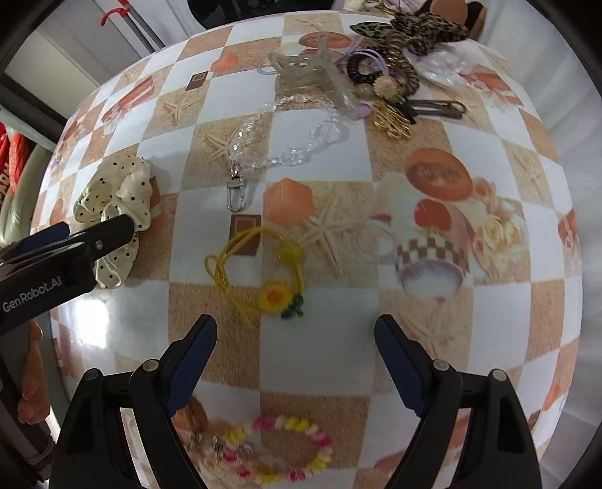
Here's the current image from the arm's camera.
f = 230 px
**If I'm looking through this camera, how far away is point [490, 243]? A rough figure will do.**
4 in

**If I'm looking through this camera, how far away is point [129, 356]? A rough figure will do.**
5 in

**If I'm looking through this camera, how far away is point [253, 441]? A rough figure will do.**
5 in

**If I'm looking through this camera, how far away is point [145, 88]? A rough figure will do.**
7 in

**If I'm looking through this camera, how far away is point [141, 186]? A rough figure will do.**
5 in

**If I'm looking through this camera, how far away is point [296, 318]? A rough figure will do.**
5 in

